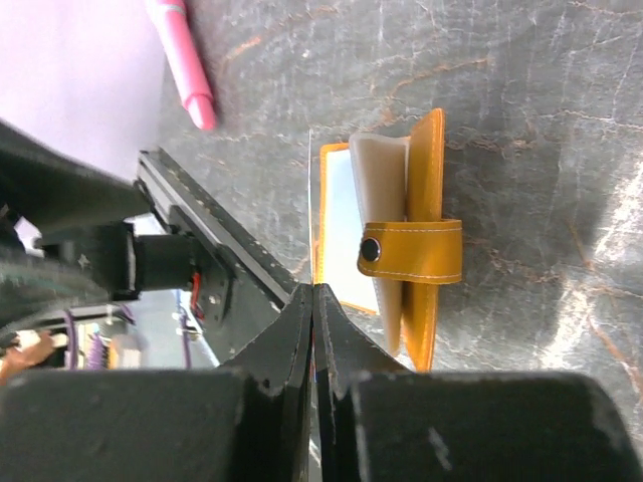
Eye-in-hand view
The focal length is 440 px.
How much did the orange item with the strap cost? Can't tell from the photo
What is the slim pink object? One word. Marker
How far from the camera would you say pixel (172, 255) is? Use a full sentence. Pixel (172, 255) sits 462 mm from the camera.
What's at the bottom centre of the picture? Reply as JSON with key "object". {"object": "black gripper fingers"}
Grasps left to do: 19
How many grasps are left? There are 19 grasps left to do.
From where this photo was taken, how far away is pixel (583, 58)? Use a full sentence. Seen from the camera, pixel (583, 58) lies at a depth of 167 mm.
What depth would a depth sensor at the camera report for the snap strap located at (411, 251)? Use a full sentence. From where the picture was taken, the snap strap located at (411, 251) is about 168 mm away.
